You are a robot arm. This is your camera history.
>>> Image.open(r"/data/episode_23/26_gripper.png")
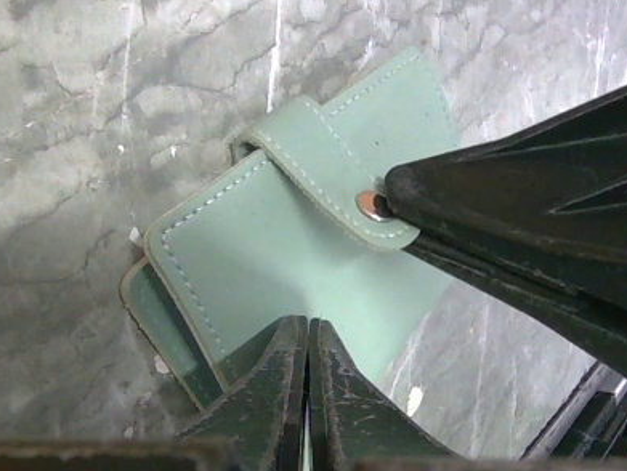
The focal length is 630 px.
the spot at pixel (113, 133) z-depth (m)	0.129
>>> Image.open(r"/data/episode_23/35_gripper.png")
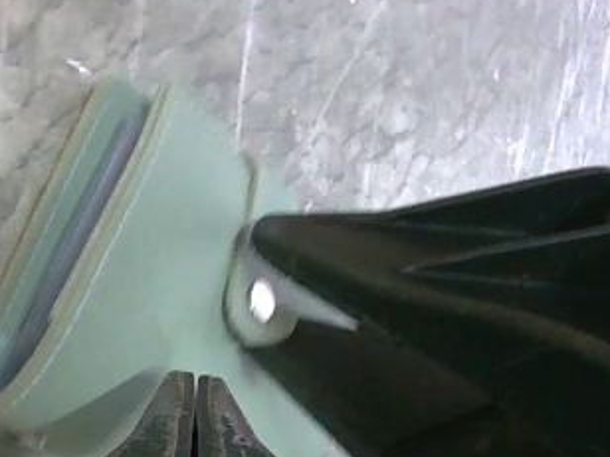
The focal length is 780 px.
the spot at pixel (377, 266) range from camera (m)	0.164
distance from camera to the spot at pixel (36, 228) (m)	0.146
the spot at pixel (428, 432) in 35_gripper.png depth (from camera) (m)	0.155
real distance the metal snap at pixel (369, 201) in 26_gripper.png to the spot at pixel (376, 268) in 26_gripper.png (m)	0.034
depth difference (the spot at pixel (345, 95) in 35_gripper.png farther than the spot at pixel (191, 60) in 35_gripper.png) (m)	0.063
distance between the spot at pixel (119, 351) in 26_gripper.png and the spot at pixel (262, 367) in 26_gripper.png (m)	0.041
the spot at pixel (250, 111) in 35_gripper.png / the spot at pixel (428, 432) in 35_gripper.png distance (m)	0.097
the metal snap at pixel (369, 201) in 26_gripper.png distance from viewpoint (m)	0.145
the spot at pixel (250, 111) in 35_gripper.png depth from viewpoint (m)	0.207
